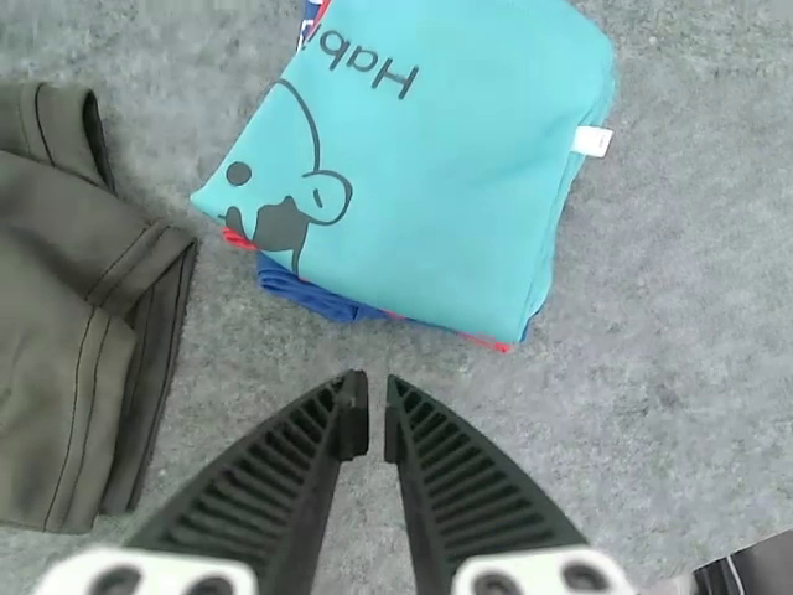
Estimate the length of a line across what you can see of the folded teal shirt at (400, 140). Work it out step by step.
Real span: about 13.5 cm
Opposite edges: (270, 88), (563, 206)
Span in pixels = sqrt((563 - 270)^2 + (206 - 88)^2) = 316 px
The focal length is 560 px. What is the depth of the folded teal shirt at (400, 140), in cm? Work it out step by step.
Distance = focal length * real span / span in pixels = 560 * 13.5 / 316 = 23.9 cm
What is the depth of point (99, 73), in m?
0.27
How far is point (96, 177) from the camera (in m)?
0.26
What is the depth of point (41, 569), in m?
0.25
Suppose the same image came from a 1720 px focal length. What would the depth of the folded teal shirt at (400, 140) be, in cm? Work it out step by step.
Distance = focal length * real span / span in pixels = 1720 * 13.5 / 316 = 73.5 cm
